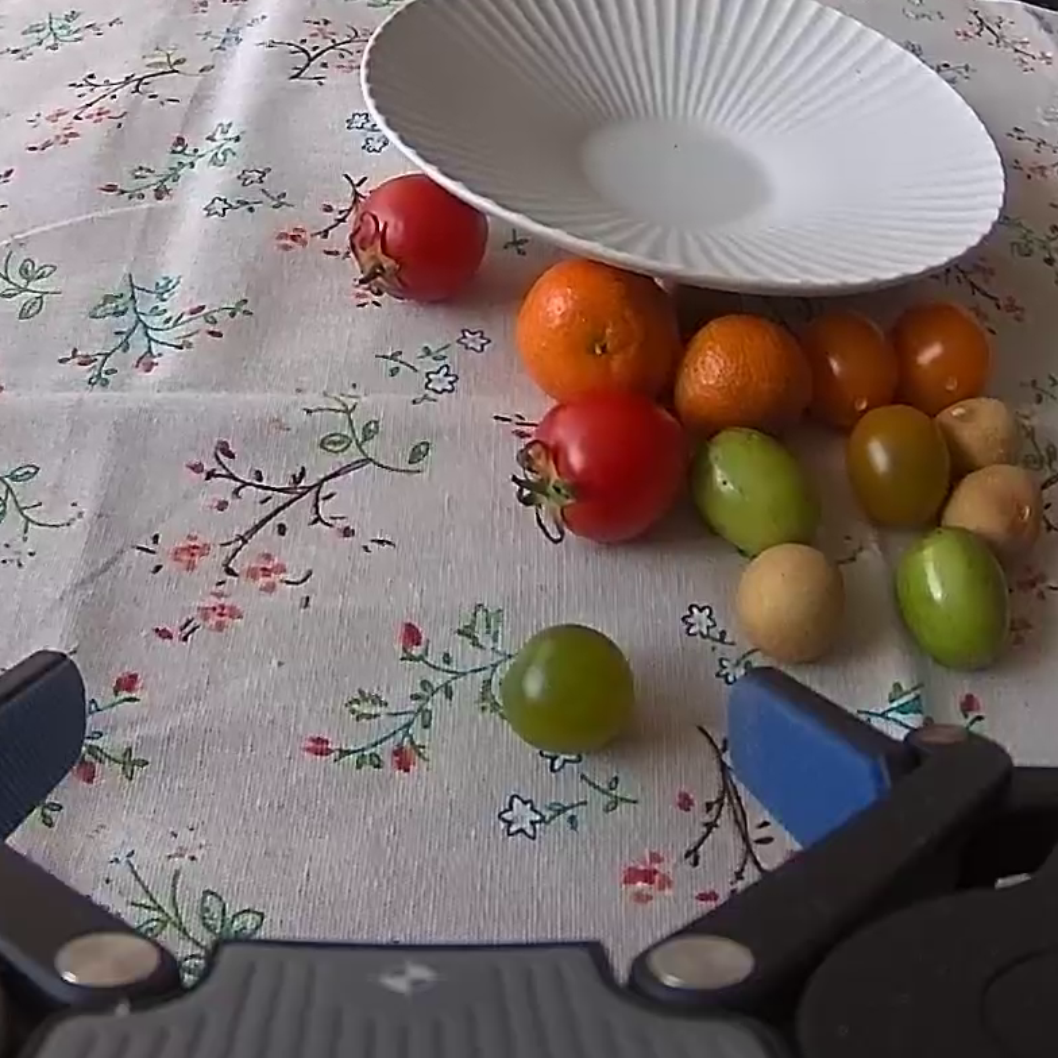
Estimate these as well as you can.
Q: If the picture stays fixed, which way must the frame move to put the small tan fruit at x=786, y=589 in the centre, right or left?
A: right
Q: Facing the same way as the lens, would the small tan fruit at x=786, y=589 be off to your left or right?
A: right
